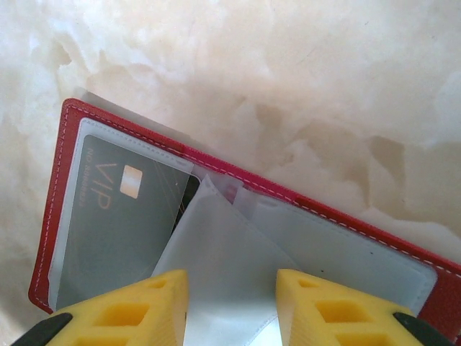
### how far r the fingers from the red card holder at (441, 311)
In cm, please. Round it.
~6 centimetres

